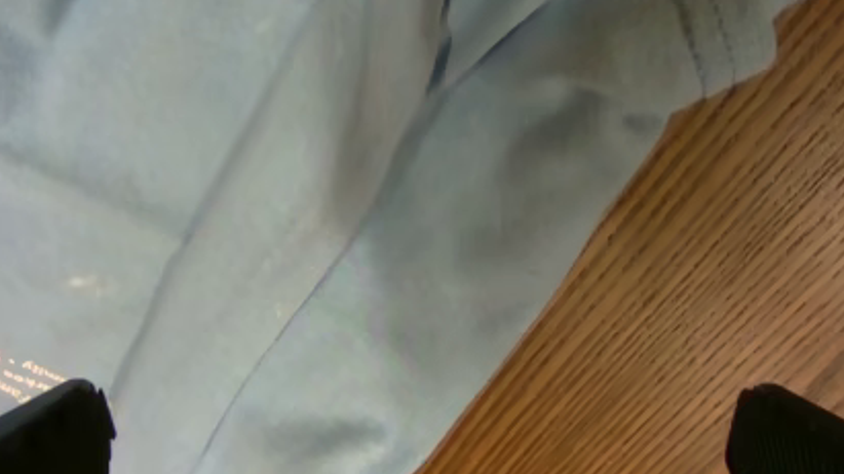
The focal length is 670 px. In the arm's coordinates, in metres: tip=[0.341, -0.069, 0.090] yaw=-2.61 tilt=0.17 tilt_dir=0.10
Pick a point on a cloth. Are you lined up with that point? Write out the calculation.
Cloth: pixel (235, 70)
Spot straight below the gripper: (476, 179)
Offset right in the picture ≈ -0.069 m
Offset up in the picture ≈ 0.027 m
Picture right, in the arm's axes = (cos(yaw), sin(yaw)) = (cos(-2.61), sin(-2.61)) = (-0.862, -0.507)
Picture up, in the arm's axes = (-sin(yaw), cos(yaw)) = (0.507, -0.862)
Move = offset right · picture right + offset up · picture up = -0.069 · (-0.862, -0.507) + 0.027 · (0.507, -0.862) = (0.073, 0.012) m
New position = tip + move = (0.341, -0.069) + (0.073, 0.012) = (0.414, -0.057) m
Distance to move = √(0.073² + 0.012²) = 0.074 m
Lined up (within 0.02 m)? 0.074 ≥ 0.02, so no
